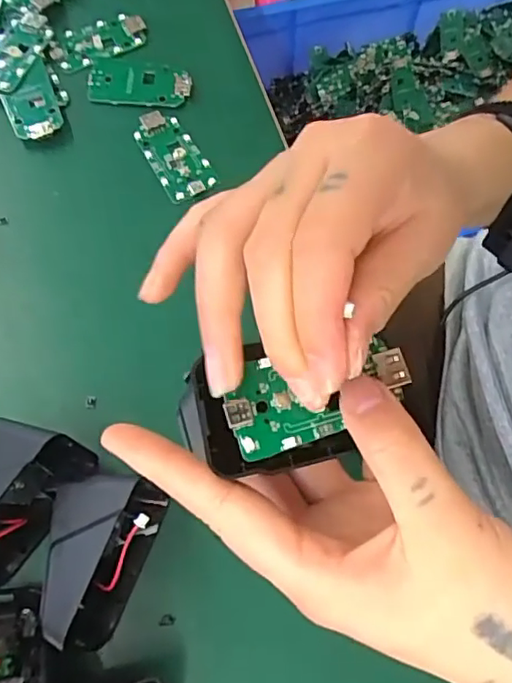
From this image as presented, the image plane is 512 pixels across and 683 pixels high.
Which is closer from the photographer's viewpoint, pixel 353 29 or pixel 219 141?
pixel 219 141

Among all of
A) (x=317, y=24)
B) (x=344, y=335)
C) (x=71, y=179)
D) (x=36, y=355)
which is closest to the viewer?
(x=344, y=335)

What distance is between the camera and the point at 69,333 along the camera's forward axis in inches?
12.39

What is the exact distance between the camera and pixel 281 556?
18.2 cm

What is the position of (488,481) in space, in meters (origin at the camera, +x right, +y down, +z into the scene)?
(0.140, 0.084, 0.349)

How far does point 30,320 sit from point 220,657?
0.190m

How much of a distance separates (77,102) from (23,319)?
150mm

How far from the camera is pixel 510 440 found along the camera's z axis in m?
0.339

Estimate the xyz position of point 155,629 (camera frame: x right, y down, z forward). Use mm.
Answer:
(-44, 126, 266)

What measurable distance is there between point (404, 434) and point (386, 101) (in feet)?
2.247

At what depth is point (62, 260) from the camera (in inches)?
12.95

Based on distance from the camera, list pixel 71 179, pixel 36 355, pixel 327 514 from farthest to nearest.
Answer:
pixel 71 179 > pixel 36 355 > pixel 327 514

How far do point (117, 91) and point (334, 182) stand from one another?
9.90 inches

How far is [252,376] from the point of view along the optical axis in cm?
20.0

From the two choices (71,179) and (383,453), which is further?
(71,179)

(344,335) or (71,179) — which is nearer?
(344,335)

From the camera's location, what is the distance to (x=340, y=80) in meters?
0.811

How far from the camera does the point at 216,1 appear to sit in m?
0.409

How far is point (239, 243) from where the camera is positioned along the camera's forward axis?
0.609ft

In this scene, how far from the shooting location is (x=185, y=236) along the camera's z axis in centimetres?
20.9

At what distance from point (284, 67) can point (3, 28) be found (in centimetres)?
53.5

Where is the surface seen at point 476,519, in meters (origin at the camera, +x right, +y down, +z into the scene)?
(0.065, 0.052, 0.170)

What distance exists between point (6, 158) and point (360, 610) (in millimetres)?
314
